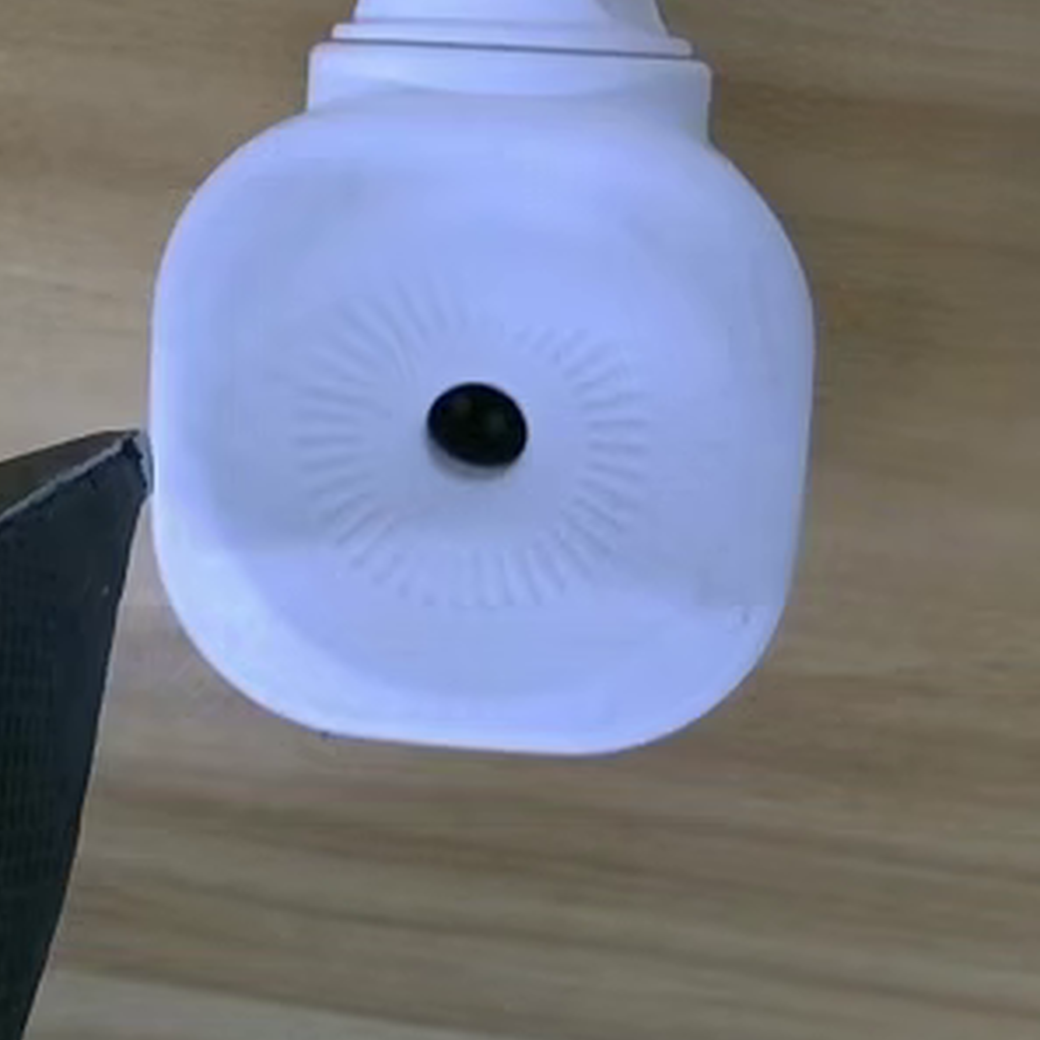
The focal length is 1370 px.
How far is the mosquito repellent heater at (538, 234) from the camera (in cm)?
10.3
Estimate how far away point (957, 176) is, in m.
0.14
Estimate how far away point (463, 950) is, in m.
0.16
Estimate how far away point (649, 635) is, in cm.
10.2
